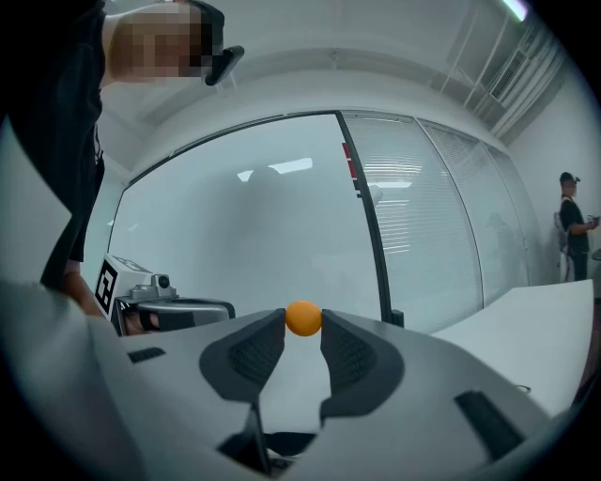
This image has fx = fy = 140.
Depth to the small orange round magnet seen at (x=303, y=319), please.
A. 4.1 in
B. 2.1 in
A
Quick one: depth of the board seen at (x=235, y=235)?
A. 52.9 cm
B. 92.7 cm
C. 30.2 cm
C
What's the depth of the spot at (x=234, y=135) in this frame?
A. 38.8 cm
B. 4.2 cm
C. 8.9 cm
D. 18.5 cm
A
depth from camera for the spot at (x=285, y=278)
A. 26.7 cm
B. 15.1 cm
A
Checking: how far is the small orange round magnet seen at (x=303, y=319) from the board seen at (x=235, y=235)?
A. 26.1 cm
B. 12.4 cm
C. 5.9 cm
A
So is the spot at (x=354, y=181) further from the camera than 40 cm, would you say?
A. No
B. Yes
A
